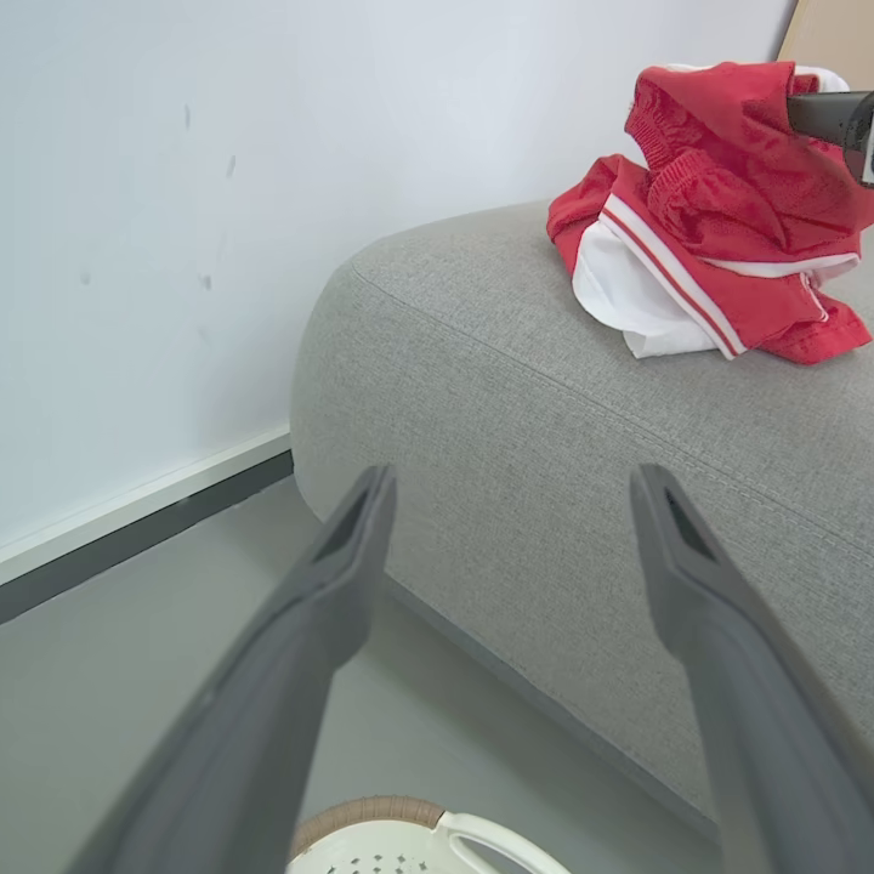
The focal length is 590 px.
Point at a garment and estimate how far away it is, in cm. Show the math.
Pixel: (704, 238)
Opposite edges: (710, 347), (723, 64)
Size in pixels = √((723 − 710)² + (347 − 64)²) = 283 px
Real size ≈ 15.7 cm
Distance = focal length × real size / size in pixels = 590 × 15.7 / 283 = 32.7 cm
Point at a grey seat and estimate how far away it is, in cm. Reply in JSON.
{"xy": [866, 465], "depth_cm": 32.1}
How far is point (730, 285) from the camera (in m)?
0.346
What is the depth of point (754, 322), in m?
0.344
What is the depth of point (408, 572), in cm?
45.1
